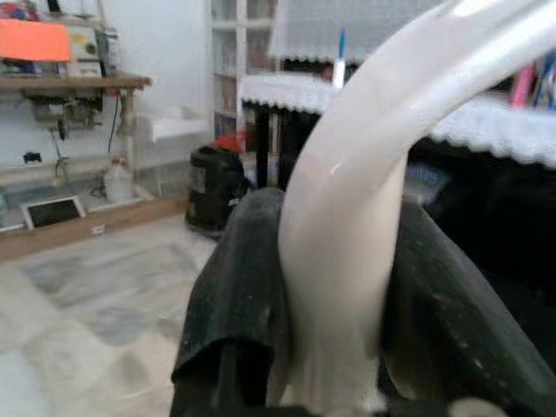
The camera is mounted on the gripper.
**Tell me how far into the scene the cream dustpan handle at <347, 261> sits, measured from the camera. Use cm.**
6

**Now determine: the surface at <305, 344> or the surface at <101, 366>, which is farther from the camera?**
surface at <101, 366>

**Is the gap between the camera and the surface at <90, 365> smaller than 200 centimetres? (Y/N)**
Y.

**The surface at <402, 89> — depth (cm)?**
8

**The surface at <426, 97> is how far from the camera (cm)?**
7

